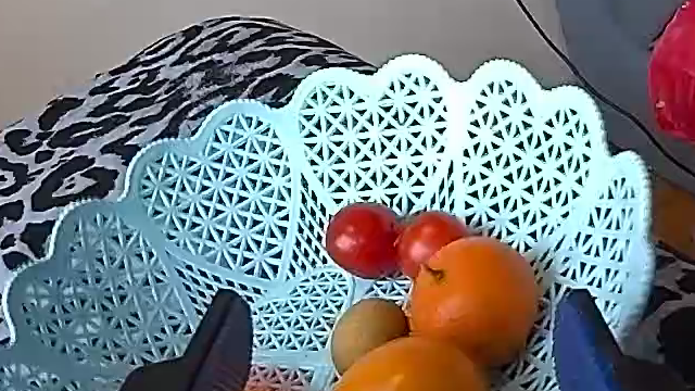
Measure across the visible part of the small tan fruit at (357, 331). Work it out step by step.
True span ~ 2.5 cm
Edges: (330, 348), (401, 306)
Span in pixels = sqrt((401 - 330)**2 + (348 - 306)**2) = 82 px
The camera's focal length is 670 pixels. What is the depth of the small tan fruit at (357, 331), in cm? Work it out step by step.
Distance from the camera = focal length * true span / span in pixels = 670 * 2.5 / 82 = 20.4 cm
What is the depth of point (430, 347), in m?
0.162
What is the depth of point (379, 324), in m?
0.191
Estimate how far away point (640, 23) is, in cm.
120.6
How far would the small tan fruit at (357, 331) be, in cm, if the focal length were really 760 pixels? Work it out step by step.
Distance from the camera = focal length * true span / span in pixels = 760 * 2.5 / 82 = 23.2 cm
